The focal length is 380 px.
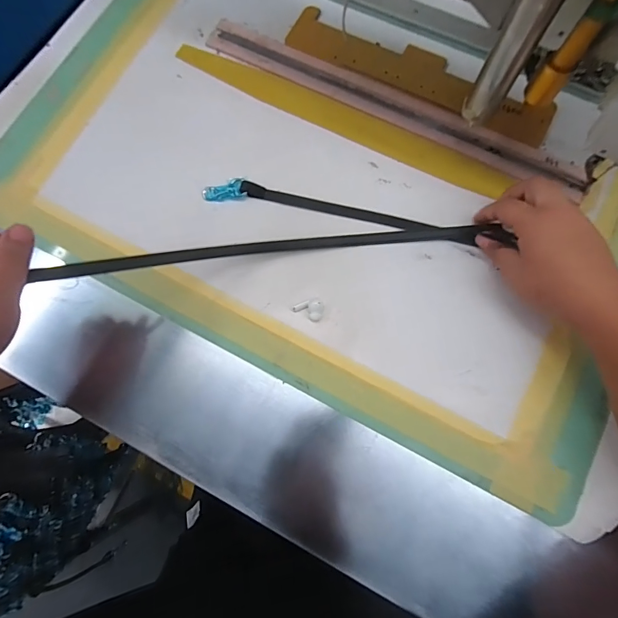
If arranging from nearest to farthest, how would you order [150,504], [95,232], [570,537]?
[570,537], [95,232], [150,504]

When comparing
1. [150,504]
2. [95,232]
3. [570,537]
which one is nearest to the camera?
[570,537]

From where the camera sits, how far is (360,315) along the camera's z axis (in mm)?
385

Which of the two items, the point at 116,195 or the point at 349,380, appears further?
the point at 116,195

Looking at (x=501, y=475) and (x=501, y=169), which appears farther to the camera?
(x=501, y=169)

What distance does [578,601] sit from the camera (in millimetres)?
325

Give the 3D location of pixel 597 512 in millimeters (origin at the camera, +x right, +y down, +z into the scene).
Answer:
(251, 177, 329)

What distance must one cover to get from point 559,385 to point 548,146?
266 millimetres

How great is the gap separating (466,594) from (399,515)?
0.081 m

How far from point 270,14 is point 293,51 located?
0.072 meters

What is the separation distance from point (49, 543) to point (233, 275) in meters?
0.541

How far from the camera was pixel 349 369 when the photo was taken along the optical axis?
36.5 centimetres

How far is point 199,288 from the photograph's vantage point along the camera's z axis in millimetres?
391

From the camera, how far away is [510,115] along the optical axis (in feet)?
1.433

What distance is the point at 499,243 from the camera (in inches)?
14.51

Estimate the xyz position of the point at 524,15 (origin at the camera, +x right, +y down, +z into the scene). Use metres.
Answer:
(0.158, -0.216, 0.277)

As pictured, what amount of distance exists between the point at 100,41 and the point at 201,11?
0.428 ft

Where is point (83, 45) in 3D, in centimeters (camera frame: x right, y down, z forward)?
(-27.6, -32.3, 46.2)

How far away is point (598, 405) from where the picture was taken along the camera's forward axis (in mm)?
357

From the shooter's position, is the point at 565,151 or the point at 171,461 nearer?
the point at 171,461

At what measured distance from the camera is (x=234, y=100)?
448 mm

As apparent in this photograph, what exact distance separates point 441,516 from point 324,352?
0.595 ft

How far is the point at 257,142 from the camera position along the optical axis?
0.437m
